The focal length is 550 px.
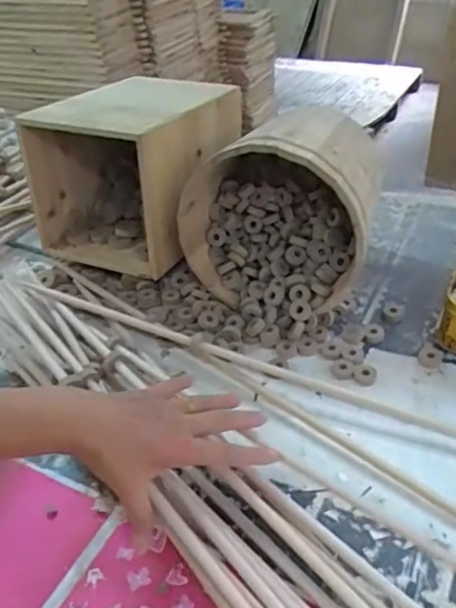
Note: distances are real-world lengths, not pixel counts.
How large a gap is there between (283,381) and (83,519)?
25.0 cm

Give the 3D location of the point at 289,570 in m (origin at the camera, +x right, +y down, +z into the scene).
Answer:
(0.051, 0.219, 0.456)

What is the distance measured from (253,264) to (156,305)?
141 millimetres

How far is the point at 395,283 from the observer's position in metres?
0.743

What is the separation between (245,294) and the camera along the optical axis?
0.711 meters

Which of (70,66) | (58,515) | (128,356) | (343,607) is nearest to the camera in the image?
(343,607)

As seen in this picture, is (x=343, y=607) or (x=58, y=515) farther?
(x=58, y=515)

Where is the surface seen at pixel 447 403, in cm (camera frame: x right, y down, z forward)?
(23.3, 10.6, 58.3)

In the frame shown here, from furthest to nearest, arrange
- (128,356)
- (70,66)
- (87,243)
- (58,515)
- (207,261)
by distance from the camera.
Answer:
(70,66), (87,243), (207,261), (128,356), (58,515)

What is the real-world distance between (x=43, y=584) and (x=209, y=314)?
345 millimetres

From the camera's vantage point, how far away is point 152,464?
453 millimetres

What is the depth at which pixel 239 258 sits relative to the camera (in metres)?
0.723

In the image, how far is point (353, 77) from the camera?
2685 mm

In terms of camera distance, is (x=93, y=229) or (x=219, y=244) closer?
(x=219, y=244)

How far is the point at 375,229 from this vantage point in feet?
2.780

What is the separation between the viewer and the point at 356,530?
0.482m

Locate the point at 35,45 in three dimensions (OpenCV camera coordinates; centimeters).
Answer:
(-46.5, -62.6, 132.1)

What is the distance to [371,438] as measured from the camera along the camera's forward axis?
21.92 inches

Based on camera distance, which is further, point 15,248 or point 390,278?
point 15,248

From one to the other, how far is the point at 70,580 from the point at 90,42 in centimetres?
120.6

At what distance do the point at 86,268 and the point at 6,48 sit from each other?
0.906 meters

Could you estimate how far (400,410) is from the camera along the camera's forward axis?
1.887 ft

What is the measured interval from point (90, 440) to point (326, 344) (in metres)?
0.338
